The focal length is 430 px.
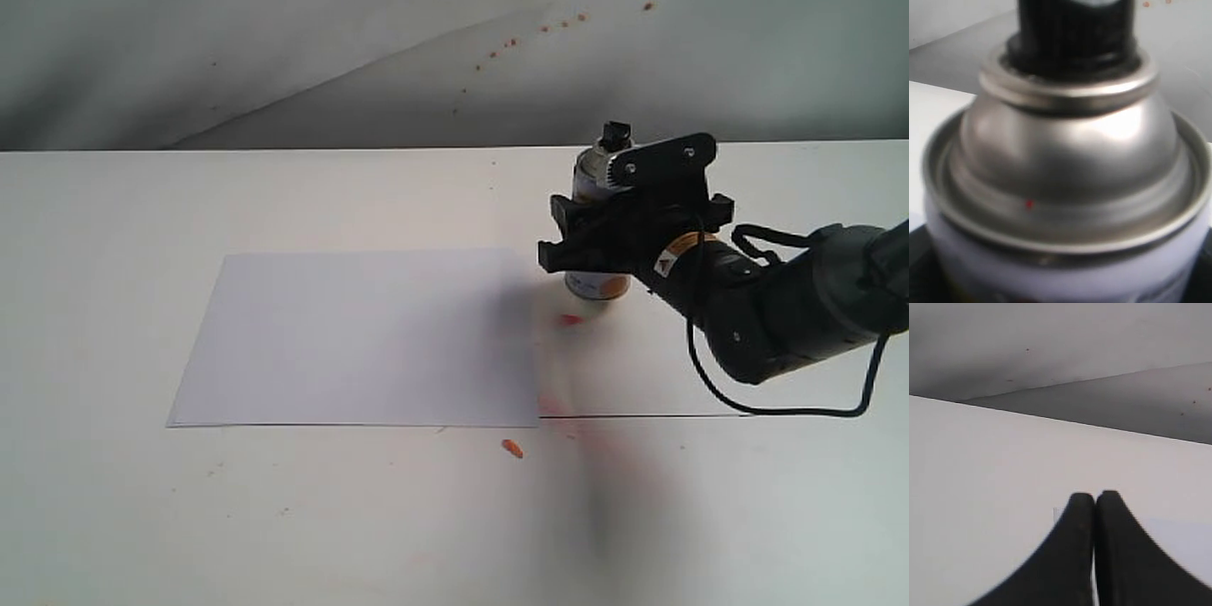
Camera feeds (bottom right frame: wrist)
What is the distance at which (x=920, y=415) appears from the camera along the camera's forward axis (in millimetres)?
626

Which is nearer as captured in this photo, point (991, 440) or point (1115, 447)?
point (991, 440)

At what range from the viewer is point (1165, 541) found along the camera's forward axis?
530mm

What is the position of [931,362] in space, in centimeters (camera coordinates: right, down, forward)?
(-21.6, -15.5, 73.3)

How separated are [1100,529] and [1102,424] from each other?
0.748 metres

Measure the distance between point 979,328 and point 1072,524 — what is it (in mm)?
649

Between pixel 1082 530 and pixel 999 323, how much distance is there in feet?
2.110

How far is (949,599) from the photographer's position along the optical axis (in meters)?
0.415

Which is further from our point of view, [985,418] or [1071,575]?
[985,418]

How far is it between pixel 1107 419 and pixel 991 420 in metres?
0.263

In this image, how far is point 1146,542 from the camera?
0.290 feet

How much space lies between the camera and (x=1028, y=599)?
2.64 inches

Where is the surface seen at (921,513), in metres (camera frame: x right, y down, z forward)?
(-0.150, 0.063, 0.487)

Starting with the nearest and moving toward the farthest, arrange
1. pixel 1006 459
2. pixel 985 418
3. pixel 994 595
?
1. pixel 994 595
2. pixel 1006 459
3. pixel 985 418

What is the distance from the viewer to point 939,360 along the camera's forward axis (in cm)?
73.0

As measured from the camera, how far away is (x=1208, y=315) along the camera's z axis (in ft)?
2.254

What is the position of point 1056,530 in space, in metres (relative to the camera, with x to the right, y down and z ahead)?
(-0.001, 0.016, 0.095)

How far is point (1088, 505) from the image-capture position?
0.349ft

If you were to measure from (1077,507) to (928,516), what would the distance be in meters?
0.410

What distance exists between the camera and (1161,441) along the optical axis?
0.715 m

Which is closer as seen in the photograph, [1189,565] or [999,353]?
[1189,565]

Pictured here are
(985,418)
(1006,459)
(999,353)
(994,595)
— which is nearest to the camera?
(994,595)

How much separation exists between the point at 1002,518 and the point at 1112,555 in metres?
0.431
